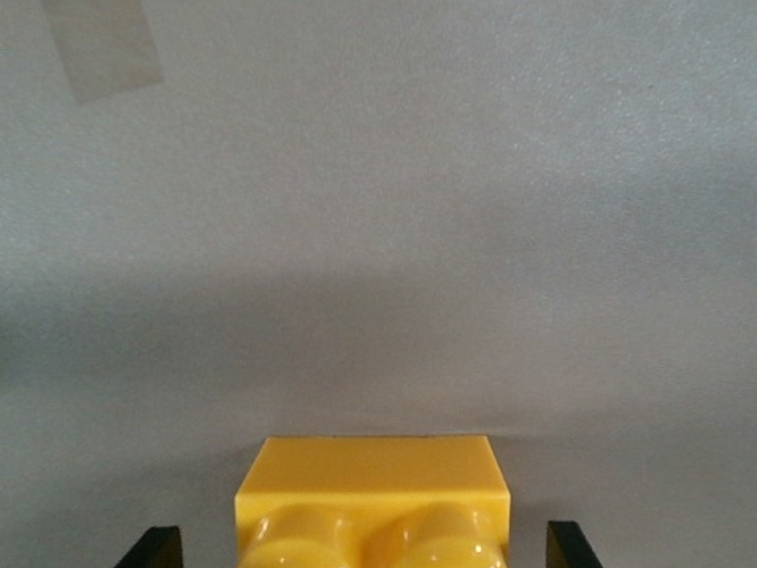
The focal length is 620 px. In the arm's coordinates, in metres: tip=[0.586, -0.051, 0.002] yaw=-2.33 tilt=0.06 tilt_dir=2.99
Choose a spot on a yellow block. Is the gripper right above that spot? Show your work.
Yellow block: pixel (368, 543)
Spot straight below the gripper: (367, 536)
Error right in the picture ≈ 0.001 m
Error up in the picture ≈ 0.012 m
Picture right, in the arm's axes = (cos(yaw), sin(yaw)) = (cos(-2.33), sin(-2.33)) = (-0.688, -0.725)
Picture up, in the arm's axes = (-sin(yaw), cos(yaw)) = (0.725, -0.688)
Move = error right · picture right + error up · picture up = 0.001 · (-0.688, -0.725) + 0.012 · (0.725, -0.688) = (0.008, -0.009) m
Goal = tip + move = (0.586, -0.051) + (0.008, -0.009) = (0.594, -0.060) m
Distance to move = √(0.008² + (-0.009)²) = 0.012 m
Lined up (within 0.02 m)? 0.012 < 0.02, so yes
